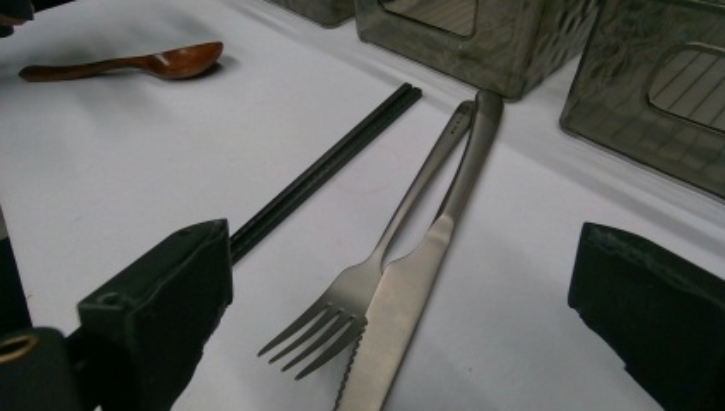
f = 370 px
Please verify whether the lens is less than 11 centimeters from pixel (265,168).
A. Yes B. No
B
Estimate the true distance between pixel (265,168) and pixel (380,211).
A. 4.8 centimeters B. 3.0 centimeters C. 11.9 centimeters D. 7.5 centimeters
D
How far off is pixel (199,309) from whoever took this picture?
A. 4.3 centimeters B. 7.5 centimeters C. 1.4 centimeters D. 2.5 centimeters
B
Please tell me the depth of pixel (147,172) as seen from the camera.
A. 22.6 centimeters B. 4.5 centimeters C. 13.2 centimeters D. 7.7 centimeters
A
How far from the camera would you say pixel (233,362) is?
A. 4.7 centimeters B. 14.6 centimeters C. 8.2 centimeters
B
